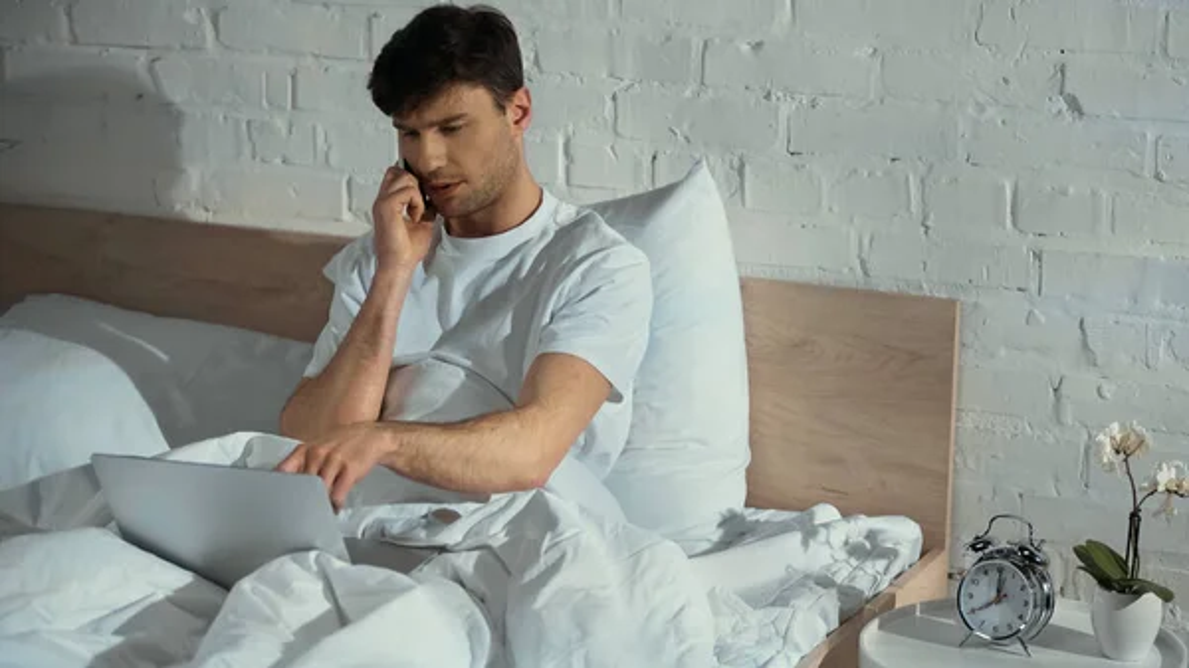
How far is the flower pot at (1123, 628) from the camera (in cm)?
212.9
